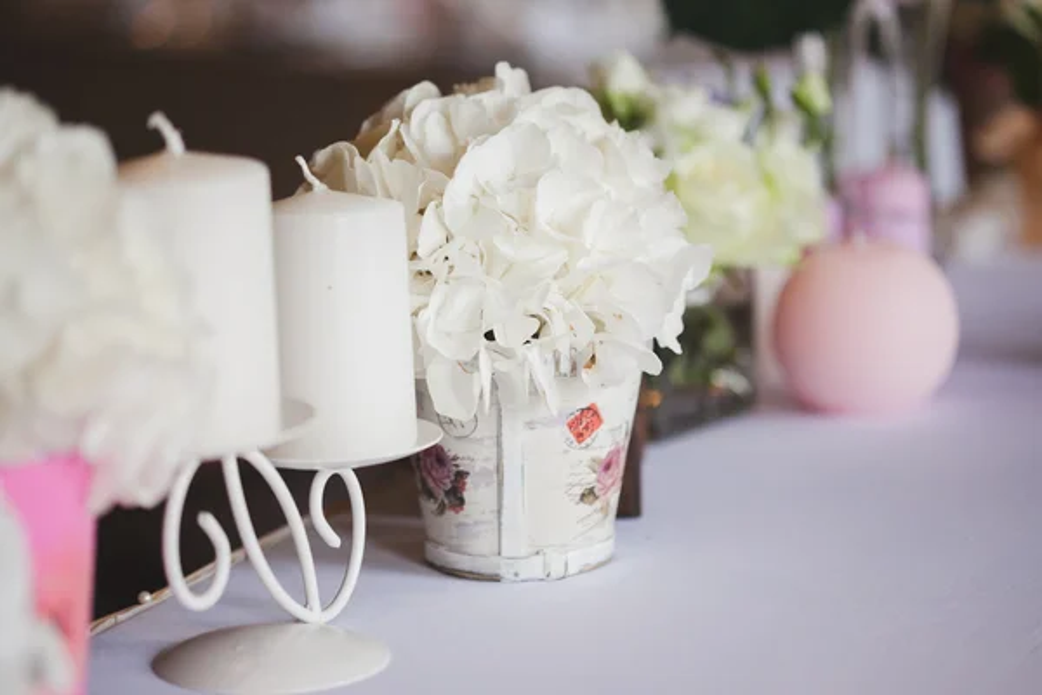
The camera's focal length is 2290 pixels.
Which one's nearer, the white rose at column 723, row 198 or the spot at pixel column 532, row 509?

spot at pixel column 532, row 509

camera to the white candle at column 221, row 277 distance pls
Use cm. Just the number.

89.2

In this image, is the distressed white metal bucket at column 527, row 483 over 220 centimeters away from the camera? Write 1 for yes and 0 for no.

0

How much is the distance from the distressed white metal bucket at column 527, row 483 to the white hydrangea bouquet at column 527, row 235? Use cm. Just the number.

12.5

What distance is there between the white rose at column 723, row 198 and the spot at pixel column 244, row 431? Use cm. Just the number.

55.8

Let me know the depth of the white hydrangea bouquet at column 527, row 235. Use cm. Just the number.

105.2

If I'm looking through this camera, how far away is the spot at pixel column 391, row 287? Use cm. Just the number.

100.0

